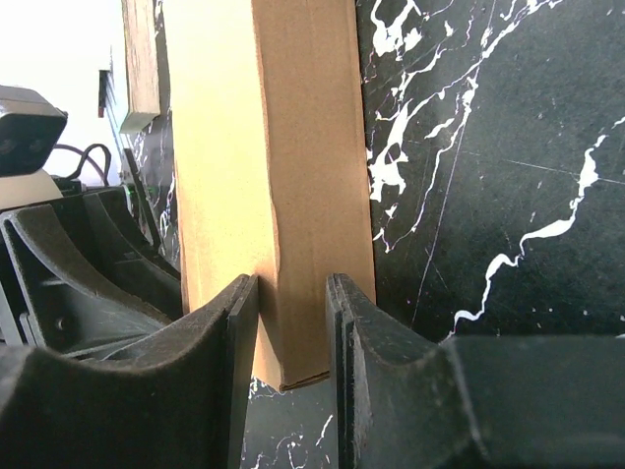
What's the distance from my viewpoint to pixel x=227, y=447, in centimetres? About 9.8 cm.
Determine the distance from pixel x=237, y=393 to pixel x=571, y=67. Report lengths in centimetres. About 12.5 cm.
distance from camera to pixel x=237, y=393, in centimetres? About 10.6 cm.
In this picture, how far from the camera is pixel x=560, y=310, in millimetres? About 107 mm.
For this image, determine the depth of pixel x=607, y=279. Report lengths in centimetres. About 9.7 cm.
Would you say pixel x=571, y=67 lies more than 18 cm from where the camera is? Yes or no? No.
